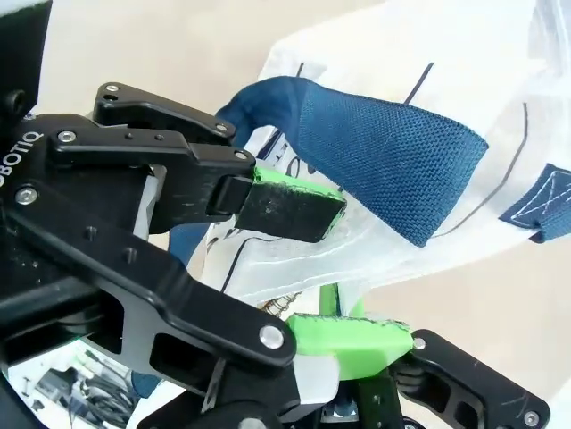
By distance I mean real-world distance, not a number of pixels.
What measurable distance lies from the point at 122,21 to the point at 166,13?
0.061 metres

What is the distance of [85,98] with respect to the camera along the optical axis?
1.110ft

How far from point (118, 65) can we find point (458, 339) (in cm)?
56.7

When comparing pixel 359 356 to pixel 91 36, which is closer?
pixel 359 356

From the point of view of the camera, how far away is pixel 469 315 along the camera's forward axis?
1.232ft

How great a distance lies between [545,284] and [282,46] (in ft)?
1.557

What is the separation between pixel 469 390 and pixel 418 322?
0.345 m

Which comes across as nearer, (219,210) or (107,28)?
(219,210)

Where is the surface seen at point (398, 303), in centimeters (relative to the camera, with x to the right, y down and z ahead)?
(14.5, 9.8, 37.7)

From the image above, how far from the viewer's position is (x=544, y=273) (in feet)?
1.149

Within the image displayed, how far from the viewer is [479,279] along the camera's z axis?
361 millimetres

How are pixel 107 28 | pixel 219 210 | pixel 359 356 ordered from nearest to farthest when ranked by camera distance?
1. pixel 359 356
2. pixel 219 210
3. pixel 107 28

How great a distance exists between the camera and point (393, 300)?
37.7 centimetres

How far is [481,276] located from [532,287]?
0.101 meters

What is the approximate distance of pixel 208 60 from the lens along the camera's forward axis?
1.064 ft

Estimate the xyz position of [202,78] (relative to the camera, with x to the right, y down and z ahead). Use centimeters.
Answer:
(-8.7, -16.2, 33.0)

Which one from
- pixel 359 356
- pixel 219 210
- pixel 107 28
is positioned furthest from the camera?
pixel 107 28

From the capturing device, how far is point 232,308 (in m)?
0.075

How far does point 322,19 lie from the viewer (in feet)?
0.996

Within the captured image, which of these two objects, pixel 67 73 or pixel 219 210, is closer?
pixel 219 210

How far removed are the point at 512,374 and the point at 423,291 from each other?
10.47 inches

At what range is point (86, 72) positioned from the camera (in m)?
0.331

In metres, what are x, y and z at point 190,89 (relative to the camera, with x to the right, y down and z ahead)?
(-0.101, -0.150, 0.334)
